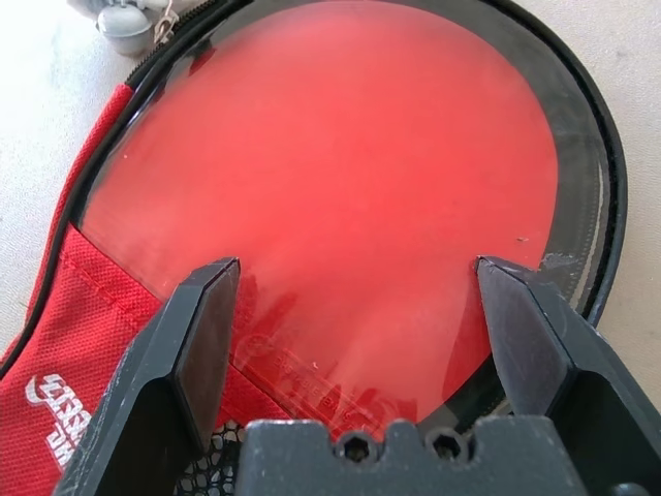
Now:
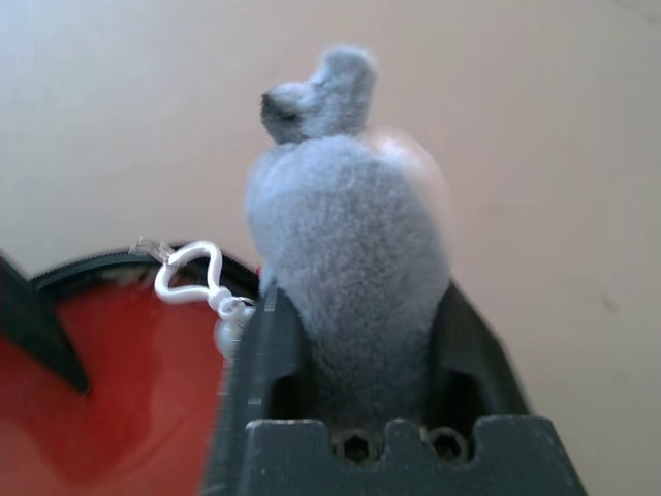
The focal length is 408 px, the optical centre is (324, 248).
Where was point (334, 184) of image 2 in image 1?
out of view
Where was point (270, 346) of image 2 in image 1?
on the gripper
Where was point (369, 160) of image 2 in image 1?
out of view
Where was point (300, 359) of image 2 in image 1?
on the gripper
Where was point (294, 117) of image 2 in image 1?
out of view
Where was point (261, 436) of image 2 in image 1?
on the gripper
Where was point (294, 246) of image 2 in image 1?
out of view
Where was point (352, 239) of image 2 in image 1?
out of view
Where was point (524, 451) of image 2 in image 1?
on the gripper
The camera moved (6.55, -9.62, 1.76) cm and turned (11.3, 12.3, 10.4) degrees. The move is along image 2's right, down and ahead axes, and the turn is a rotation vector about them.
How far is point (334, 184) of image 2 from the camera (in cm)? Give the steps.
Match in image 1: out of view, so can't triangulate
Estimated depth ≈ 8.7 cm
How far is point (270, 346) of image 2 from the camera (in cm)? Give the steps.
Match in image 1: it moves with the camera, so can't triangulate
Estimated depth ≈ 8.3 cm
